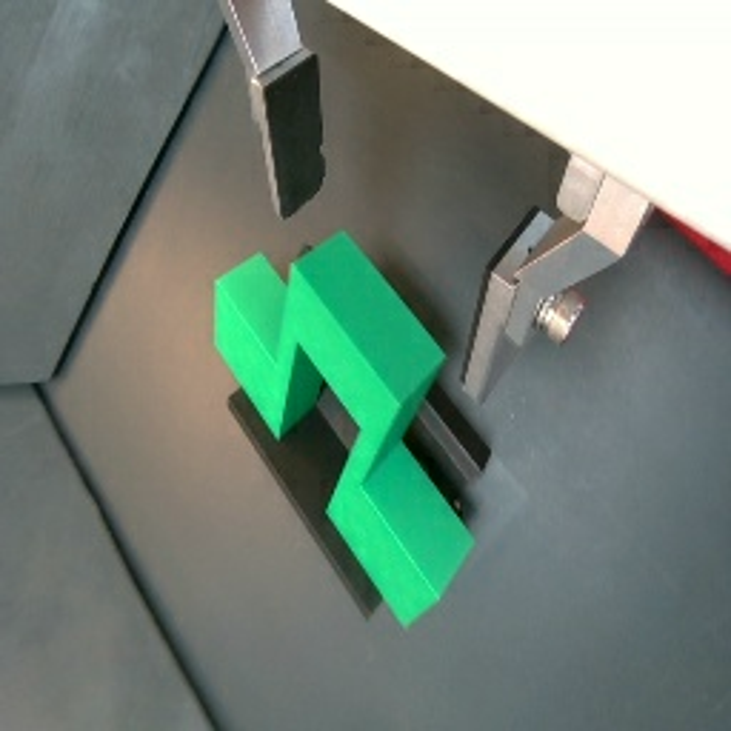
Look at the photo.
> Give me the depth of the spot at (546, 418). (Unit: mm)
Approximately 231 mm
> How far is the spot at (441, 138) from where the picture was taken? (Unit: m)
Approximately 0.250 m
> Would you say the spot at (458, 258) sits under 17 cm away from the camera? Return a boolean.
False
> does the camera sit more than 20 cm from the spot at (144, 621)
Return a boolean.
True
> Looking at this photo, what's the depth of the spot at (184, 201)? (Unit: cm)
Approximately 31.5 cm
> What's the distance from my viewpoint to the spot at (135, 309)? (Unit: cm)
Approximately 33.3 cm
